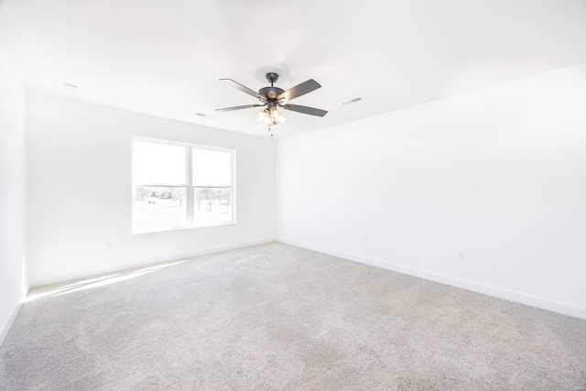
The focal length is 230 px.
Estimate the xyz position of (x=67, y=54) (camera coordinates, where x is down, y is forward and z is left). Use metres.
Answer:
(-1.36, 2.26, 2.17)

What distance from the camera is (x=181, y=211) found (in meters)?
4.65

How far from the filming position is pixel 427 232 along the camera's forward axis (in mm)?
3541

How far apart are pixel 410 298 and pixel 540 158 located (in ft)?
7.18

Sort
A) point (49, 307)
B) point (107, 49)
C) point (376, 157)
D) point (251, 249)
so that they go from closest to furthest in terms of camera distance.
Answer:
point (107, 49) → point (49, 307) → point (376, 157) → point (251, 249)

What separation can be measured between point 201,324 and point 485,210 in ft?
11.9

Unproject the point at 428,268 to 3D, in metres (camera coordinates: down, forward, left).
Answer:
(1.10, 3.52, -2.03)

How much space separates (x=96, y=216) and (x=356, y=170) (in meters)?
4.38

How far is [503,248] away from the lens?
289 cm

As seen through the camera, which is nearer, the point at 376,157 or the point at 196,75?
the point at 196,75

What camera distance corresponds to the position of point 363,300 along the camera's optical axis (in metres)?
2.81

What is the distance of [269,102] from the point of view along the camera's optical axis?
2.62 metres

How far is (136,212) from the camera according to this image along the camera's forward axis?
4.08 metres

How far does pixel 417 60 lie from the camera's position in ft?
7.76

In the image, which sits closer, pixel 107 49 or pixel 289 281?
pixel 107 49

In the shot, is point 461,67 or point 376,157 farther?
point 376,157

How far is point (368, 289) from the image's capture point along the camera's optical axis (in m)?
3.13

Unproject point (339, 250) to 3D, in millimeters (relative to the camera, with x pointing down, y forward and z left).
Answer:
(1096, 4680, -923)

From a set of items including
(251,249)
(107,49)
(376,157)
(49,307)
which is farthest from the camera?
(251,249)

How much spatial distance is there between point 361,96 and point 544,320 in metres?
3.21

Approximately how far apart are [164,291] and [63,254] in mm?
1729

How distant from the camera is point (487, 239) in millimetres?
3004

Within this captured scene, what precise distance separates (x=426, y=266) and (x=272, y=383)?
2.91 m
